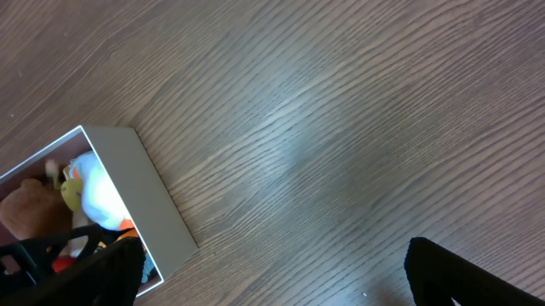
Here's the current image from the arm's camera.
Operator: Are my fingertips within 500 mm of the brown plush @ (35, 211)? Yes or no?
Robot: yes
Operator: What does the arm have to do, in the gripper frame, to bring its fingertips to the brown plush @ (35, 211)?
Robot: 277 mm left; 125 mm down; 189 mm forward
